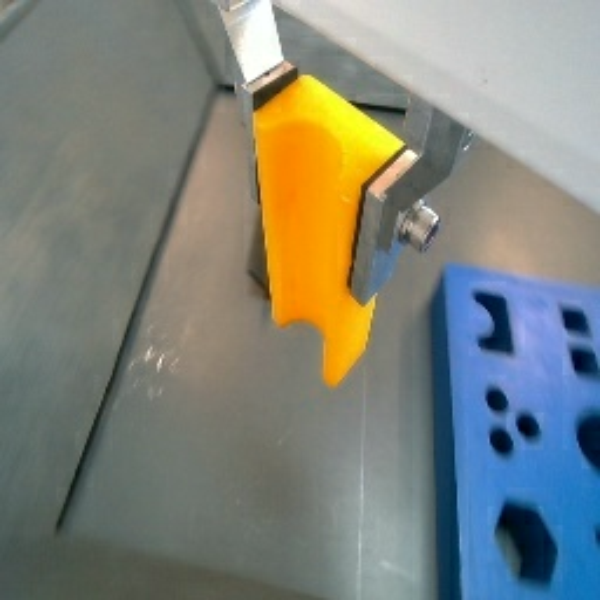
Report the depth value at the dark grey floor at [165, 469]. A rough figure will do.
33cm
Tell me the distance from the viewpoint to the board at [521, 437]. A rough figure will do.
29cm
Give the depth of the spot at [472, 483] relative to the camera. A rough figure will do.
27cm
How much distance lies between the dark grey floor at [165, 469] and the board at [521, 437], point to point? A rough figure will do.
30cm
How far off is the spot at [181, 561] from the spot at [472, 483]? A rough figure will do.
23cm
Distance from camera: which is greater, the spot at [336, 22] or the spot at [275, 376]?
The spot at [275, 376]
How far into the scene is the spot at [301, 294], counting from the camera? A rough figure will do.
17cm
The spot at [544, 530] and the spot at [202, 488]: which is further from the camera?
The spot at [202, 488]
